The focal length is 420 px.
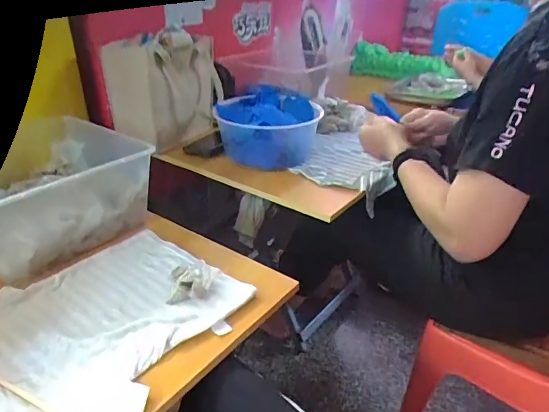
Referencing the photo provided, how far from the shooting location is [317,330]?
1.165 m

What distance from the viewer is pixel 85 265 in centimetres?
64.6

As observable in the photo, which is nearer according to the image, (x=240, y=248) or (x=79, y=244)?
(x=79, y=244)

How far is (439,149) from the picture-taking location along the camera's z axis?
0.917 m

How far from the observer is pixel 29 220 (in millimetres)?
577

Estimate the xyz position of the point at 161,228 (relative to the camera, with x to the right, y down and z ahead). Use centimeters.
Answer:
(-19.9, 3.9, 74.0)

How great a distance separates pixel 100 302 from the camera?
57.2cm

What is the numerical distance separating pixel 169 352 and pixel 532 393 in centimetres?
58.8

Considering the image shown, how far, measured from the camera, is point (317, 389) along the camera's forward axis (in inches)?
40.56

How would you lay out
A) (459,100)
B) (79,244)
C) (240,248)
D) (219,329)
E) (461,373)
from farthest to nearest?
(459,100), (240,248), (461,373), (79,244), (219,329)

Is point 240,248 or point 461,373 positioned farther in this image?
point 240,248

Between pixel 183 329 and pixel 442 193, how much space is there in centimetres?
41.1

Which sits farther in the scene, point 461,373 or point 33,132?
point 33,132

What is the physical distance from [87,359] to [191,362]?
0.395 ft

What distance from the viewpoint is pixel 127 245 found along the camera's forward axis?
0.673 m

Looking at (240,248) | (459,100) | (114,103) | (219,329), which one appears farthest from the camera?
(459,100)

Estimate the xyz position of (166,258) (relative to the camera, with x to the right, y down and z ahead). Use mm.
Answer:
(-172, 84, 663)

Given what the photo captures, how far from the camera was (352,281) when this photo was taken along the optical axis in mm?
1158

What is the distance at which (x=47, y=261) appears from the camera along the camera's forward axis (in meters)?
0.623

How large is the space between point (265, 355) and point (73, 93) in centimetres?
79.1

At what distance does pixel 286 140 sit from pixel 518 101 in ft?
1.383

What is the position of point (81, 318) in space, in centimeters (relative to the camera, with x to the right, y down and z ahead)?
(-25.4, 14.7, 54.7)

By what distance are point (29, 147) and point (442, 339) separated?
3.270ft
